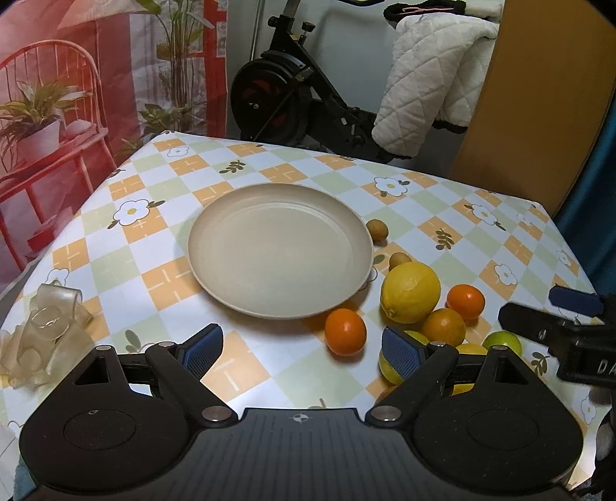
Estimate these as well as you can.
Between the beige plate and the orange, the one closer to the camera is the orange.
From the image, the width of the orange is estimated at 3.6 centimetres.
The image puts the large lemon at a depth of 24.1 centimetres.
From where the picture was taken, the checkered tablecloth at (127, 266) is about 28.1 centimetres away.
